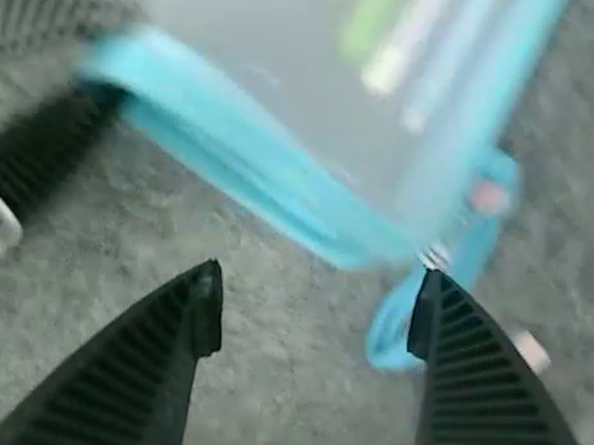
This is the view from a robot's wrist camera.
The distance from the camera to the spot at pixel (100, 34) is 15.0 cm.
The z-distance from the camera to the spot at pixel (486, 371) is 9.9 cm.
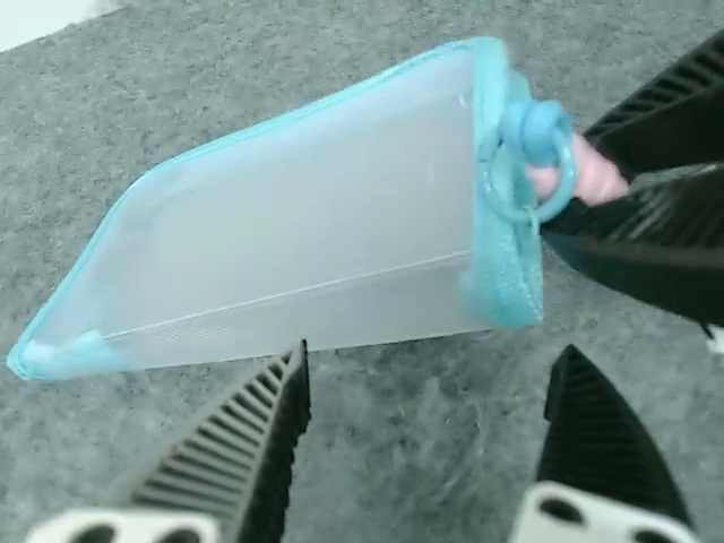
The distance from the camera to the spot at pixel (224, 403) is 10.0 cm.
The z-distance from the camera to the spot at pixel (472, 447) is 21.2 cm.
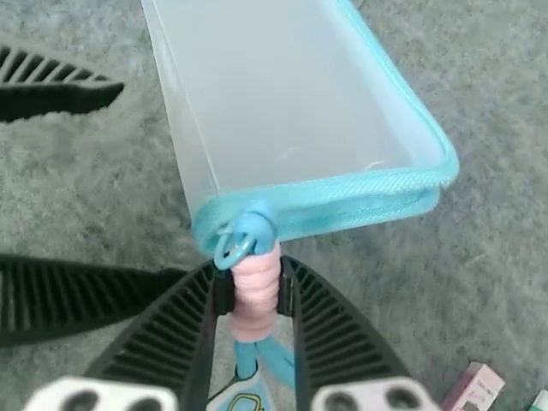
The distance from the camera to the spot at pixel (366, 326) is 9.4 cm.
The z-distance from the camera to the spot at pixel (447, 85) is 27.6 cm.
